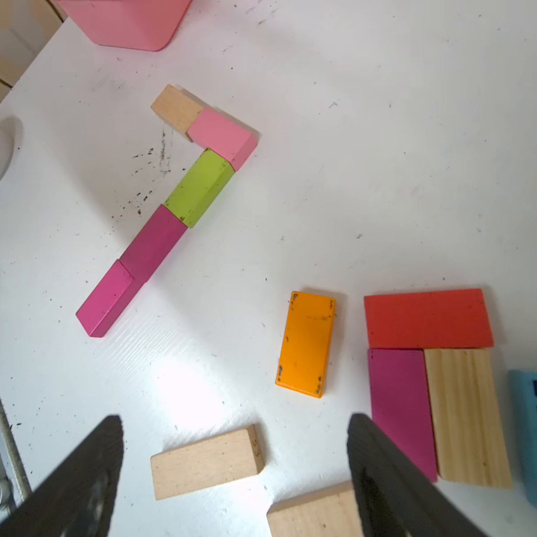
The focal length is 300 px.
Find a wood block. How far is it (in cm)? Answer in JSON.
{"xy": [222, 459], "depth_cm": 19.0}
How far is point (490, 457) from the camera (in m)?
0.15
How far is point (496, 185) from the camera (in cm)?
18.6
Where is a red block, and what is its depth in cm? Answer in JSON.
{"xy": [443, 319], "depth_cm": 16.6}
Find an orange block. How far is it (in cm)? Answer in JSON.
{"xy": [302, 364], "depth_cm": 18.6}
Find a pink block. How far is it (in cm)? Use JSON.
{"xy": [213, 131], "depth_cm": 26.1}
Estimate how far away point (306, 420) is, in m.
0.19
